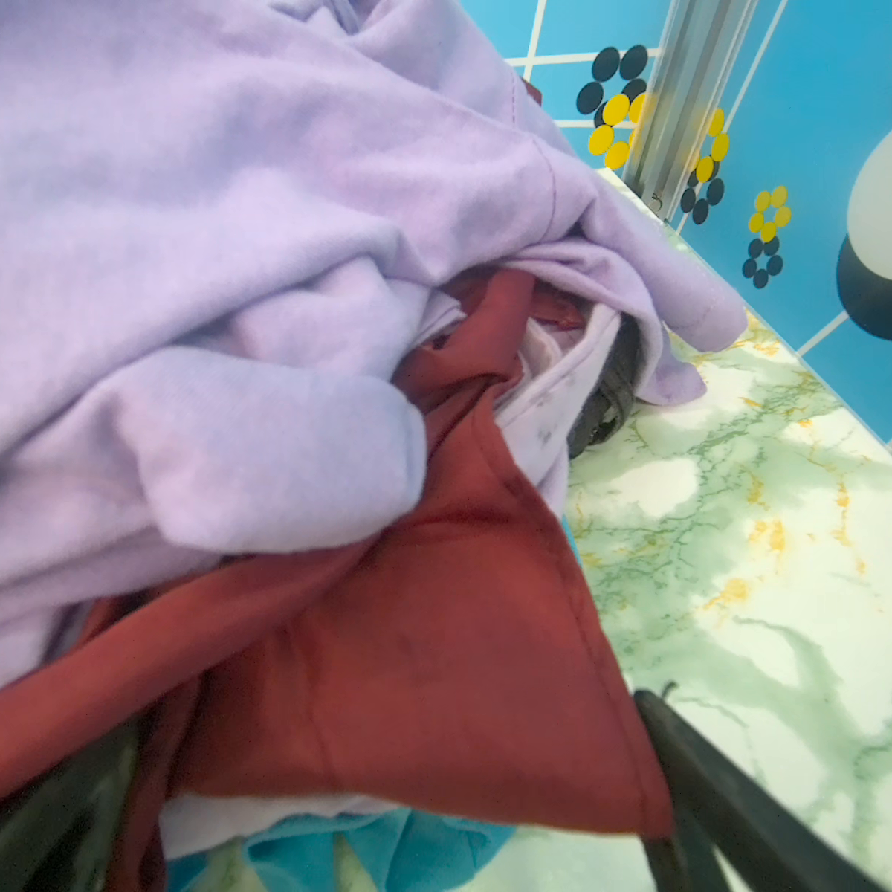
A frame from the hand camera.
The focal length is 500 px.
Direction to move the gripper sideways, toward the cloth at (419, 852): right.
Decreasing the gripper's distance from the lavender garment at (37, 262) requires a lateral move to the left.
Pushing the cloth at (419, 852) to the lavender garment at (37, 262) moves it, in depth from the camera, closer
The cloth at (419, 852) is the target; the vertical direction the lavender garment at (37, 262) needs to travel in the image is down.
